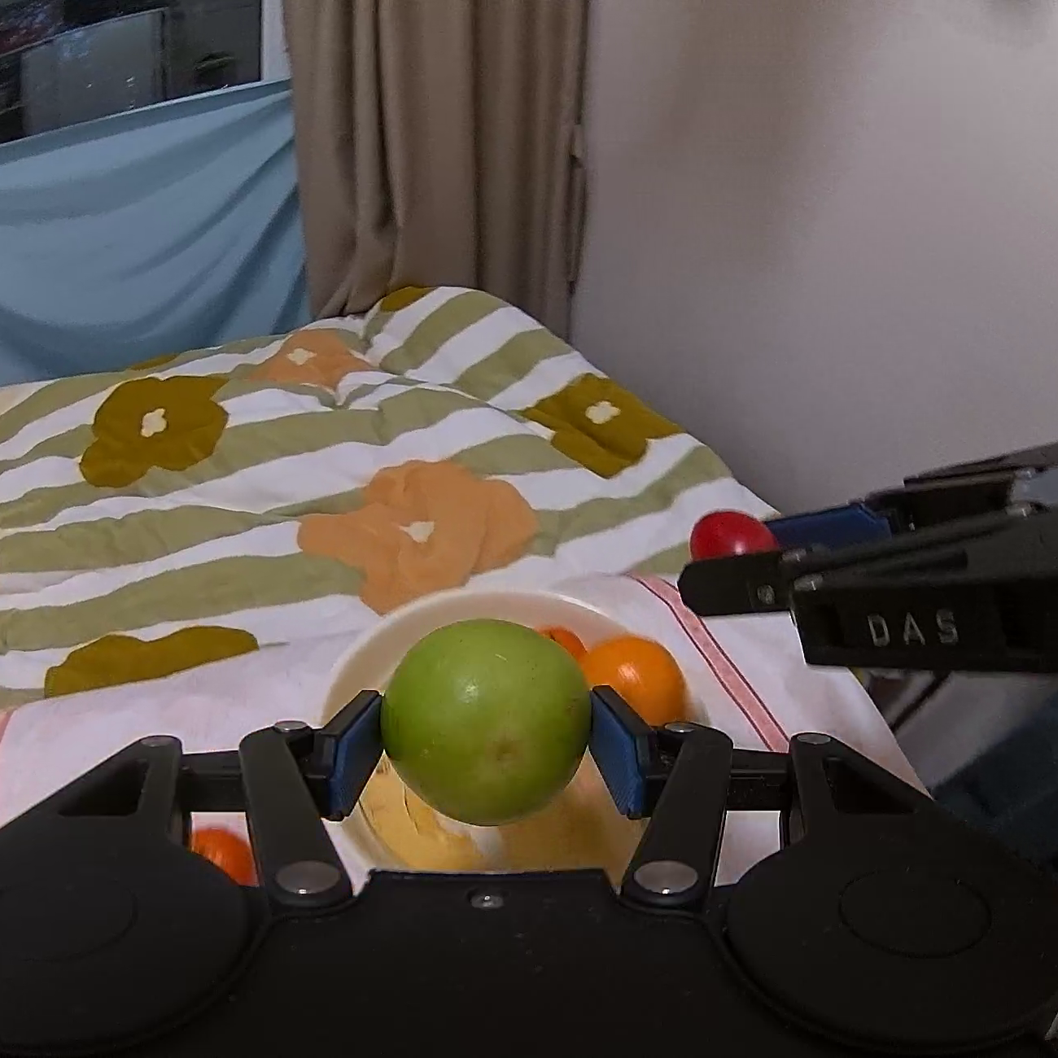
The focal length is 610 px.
1. With respect to the larger orange at 636,666, where is the green apple in depth from the camera: closer or farther?
Closer
2. Is the green apple too wide for the jaws at an opening of 1 inch?
Yes
